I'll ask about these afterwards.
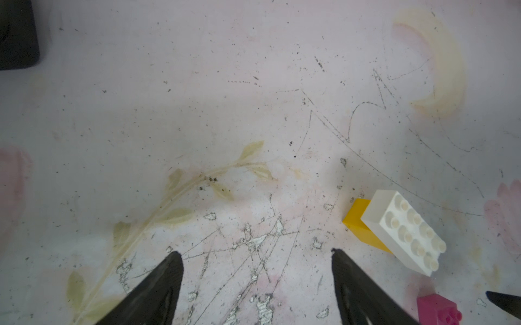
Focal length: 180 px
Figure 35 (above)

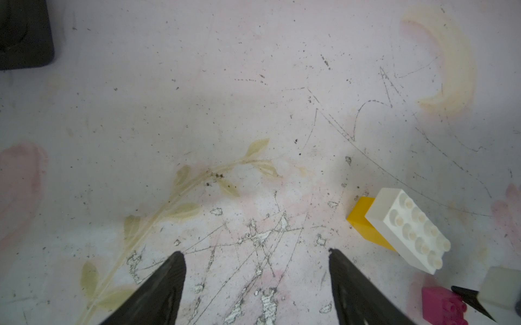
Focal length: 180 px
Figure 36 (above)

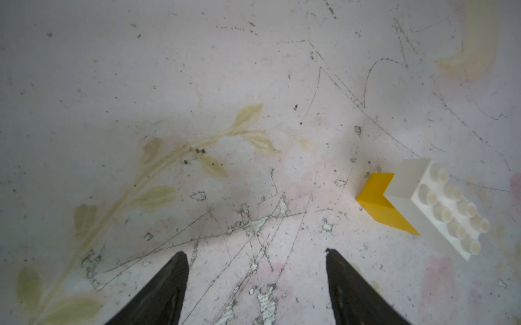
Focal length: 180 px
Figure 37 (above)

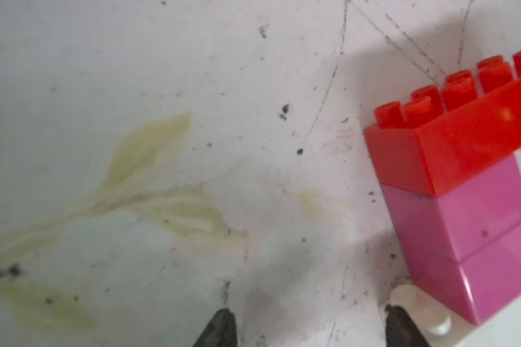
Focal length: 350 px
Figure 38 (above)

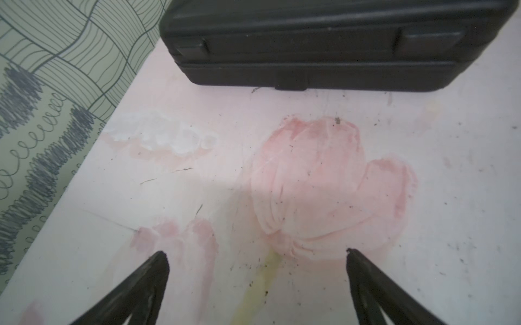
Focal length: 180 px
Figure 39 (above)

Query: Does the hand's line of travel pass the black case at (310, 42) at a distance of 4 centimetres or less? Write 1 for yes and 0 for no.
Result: 0
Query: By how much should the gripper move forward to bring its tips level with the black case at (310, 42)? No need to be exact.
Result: 8 centimetres
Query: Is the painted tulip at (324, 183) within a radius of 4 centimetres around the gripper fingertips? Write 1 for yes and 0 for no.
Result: 0
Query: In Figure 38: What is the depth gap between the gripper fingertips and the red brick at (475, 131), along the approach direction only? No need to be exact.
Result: 3 centimetres
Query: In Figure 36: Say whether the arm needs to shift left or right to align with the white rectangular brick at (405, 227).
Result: right
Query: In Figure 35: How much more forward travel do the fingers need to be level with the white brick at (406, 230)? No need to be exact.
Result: 4 centimetres
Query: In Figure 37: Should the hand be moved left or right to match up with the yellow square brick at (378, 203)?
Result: right
